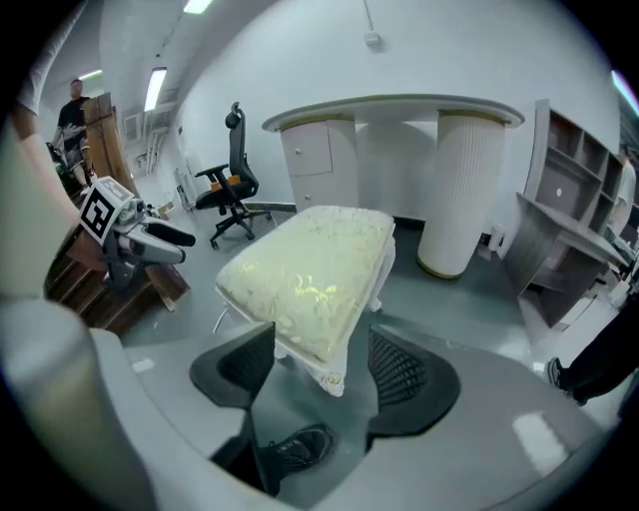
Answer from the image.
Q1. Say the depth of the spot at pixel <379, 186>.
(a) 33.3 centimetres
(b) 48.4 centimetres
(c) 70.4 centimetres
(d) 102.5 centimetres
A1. d

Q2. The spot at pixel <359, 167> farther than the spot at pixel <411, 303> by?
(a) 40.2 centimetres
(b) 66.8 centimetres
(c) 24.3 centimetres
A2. a

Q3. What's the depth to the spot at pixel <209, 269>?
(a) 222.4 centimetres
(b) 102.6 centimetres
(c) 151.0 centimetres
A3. b

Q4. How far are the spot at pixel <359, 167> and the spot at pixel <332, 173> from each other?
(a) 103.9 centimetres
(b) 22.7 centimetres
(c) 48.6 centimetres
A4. c

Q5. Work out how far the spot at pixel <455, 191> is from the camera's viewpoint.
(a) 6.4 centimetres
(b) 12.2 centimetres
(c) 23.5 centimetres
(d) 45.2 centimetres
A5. d

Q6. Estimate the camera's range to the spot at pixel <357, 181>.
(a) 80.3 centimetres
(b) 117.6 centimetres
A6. a

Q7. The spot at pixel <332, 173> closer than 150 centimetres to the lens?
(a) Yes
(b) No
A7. a

